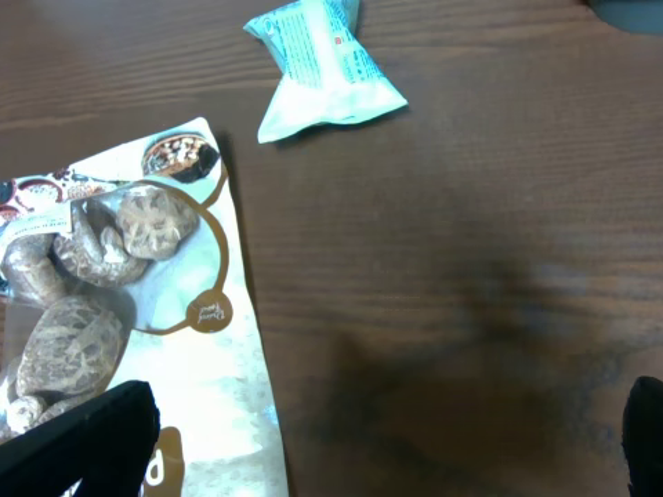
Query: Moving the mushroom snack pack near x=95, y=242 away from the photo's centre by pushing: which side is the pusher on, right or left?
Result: right
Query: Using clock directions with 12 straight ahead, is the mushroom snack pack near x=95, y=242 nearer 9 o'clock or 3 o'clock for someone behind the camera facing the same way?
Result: 9 o'clock
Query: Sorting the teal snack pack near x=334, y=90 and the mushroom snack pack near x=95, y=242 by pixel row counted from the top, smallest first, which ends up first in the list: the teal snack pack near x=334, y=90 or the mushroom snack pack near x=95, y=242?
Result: the teal snack pack
